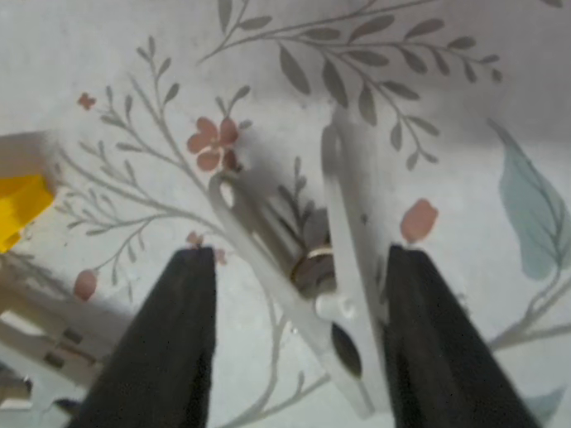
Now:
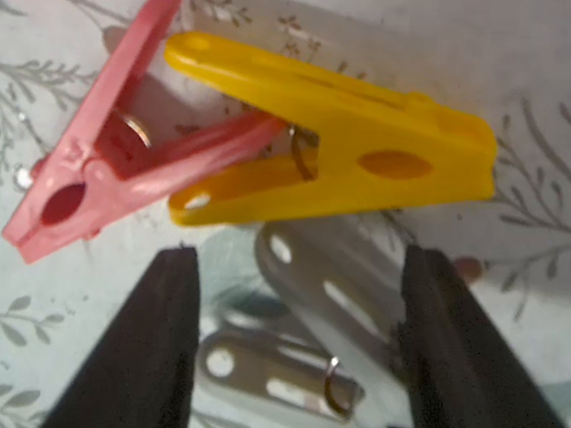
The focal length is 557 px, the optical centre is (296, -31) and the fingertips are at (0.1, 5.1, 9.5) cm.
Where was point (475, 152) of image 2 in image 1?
[7, 203]
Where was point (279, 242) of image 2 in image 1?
out of view
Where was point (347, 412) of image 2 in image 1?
[31, 402]
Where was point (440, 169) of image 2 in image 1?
out of view
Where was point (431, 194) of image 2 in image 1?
out of view
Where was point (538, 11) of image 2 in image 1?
[38, 89]
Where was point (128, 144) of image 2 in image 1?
out of view
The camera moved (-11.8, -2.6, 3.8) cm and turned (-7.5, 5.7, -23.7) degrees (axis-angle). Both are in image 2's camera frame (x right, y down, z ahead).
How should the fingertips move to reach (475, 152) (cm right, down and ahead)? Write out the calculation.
In image 1: (7, 203)
Lens distortion: small
Without the rotation = (7, 203) rotated by (7.5, -5.7, 23.7) degrees = (-114, -14)
Parallax in x = -114 - 475 = -589 px
Pixels from centre = -114 - 296 = -410 px
Depth = (focal length * move right - pixels from centre * move ahead) / parallax = (557 * (-11.8) - (-410) * 3.8) / (-589) = (-6572.6 - (-1558)) / (-589) = -5014.6 / (-589) = 8.5 cm
Right of the camera: about 2.7 cm
Down from the camera: about 2.6 cm
Offset = (right, down, depth) - fingertips = (2.7, 2.6, 8.5) - (0.1, 5.1, 9.5) = (2.6, -2.5, -1.0) cm
Between the fingers? no
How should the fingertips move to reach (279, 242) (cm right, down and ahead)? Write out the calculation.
In image 1: out of view, so can't triangulate
Depth by eye: about 10.0 cm
Right of the camera: about -0.3 cm
Down from the camera: about 4.6 cm
Offset = (right, down, depth) - fingertips = (-0.3, 4.6, 10.0) - (0.1, 5.1, 9.5) = (-0.4, -0.5, 0.5) cm
Between the fingers? maybe
